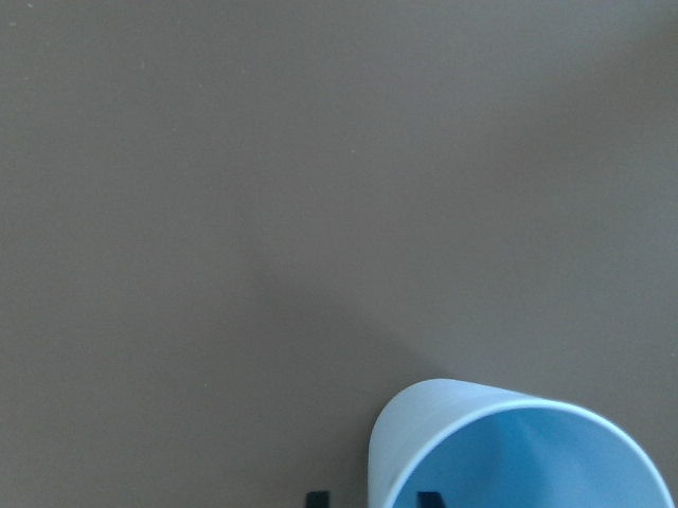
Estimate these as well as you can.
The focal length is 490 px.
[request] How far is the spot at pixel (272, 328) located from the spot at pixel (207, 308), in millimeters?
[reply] 28 mm
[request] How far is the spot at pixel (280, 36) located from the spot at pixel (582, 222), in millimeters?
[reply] 152 mm
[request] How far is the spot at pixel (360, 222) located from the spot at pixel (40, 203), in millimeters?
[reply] 129 mm
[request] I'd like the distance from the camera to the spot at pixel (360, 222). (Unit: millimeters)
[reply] 206 mm
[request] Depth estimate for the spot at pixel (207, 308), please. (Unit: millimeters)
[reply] 200 mm
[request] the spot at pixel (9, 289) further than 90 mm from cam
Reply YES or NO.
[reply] YES
